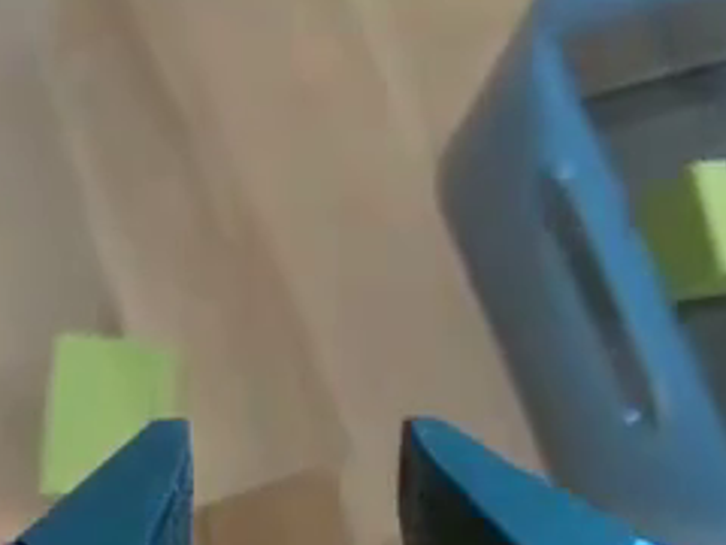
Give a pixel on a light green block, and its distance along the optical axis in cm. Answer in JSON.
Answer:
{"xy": [110, 404], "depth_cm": 21.7}

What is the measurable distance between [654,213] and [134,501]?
22.2cm

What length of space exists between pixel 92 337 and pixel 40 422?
0.025 m

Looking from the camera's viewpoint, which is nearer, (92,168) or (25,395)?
(25,395)

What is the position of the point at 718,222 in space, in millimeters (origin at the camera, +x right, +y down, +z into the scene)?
(87, -12, 261)

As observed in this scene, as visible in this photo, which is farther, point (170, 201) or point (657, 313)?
point (170, 201)

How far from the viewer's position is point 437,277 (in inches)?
10.46

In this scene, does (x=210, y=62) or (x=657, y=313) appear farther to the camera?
(x=210, y=62)

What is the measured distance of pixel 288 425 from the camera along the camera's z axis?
9.53 inches

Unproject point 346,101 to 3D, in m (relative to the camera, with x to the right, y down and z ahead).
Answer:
(-0.005, -0.046, 0.273)

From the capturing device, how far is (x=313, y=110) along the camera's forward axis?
10.58 inches

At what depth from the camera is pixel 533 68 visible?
0.207 meters

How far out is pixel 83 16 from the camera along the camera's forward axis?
0.256m

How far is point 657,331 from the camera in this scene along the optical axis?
7.54 inches

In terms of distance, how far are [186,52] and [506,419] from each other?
5.02 inches

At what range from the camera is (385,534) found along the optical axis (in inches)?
9.52

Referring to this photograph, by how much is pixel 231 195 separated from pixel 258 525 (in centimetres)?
8.4

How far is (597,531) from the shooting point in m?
0.081
